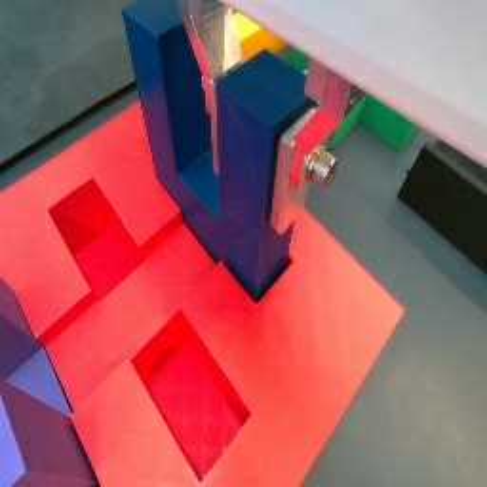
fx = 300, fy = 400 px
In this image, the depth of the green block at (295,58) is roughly 36.9 centimetres.
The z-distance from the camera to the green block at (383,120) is 31.0 centimetres.
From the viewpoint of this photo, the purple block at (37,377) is 16.4 centimetres away.
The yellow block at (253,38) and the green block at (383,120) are 15.9 centimetres apart.
